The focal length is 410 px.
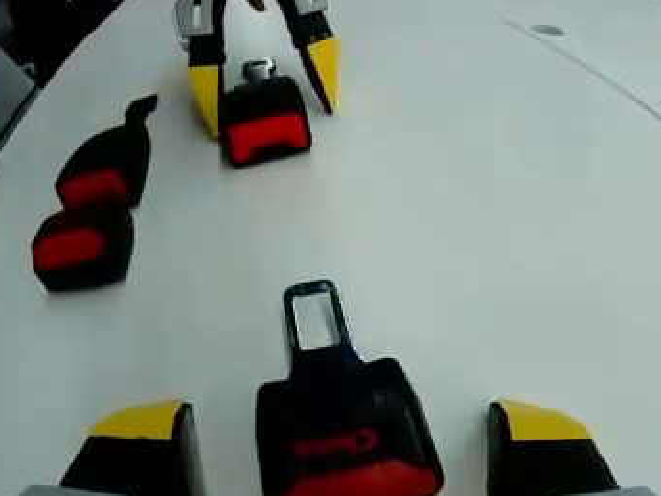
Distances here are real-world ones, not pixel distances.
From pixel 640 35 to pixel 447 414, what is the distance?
0.591m

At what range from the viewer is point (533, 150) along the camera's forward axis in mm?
231

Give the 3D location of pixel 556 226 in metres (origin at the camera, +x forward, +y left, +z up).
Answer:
(0.187, -0.117, 0.010)

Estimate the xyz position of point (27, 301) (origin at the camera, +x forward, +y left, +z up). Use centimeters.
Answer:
(18.8, 17.7, -3.4)

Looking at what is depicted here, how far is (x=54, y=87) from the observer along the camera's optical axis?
0.445 meters

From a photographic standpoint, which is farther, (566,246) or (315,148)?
(315,148)

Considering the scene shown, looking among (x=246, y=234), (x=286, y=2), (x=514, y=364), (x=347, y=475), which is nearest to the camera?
(x=347, y=475)

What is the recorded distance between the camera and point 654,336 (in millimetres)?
137

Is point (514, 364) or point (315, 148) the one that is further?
point (315, 148)

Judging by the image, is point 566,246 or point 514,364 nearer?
point 514,364

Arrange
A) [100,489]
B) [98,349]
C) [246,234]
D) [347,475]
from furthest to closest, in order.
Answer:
[246,234] > [98,349] > [347,475] > [100,489]

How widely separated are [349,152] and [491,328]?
0.455 ft

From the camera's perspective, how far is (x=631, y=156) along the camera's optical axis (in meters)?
0.221

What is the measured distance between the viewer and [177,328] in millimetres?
170

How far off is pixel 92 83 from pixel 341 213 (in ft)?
1.353

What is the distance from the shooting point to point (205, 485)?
0.405 ft

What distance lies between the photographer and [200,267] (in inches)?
7.61

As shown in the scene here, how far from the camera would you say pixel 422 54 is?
0.342 metres

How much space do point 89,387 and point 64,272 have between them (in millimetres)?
60

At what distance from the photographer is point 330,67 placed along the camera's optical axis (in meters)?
0.254

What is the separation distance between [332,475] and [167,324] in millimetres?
109

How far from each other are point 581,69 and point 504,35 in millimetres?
100

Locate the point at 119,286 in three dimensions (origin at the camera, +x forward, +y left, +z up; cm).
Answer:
(18.9, 10.9, -2.1)
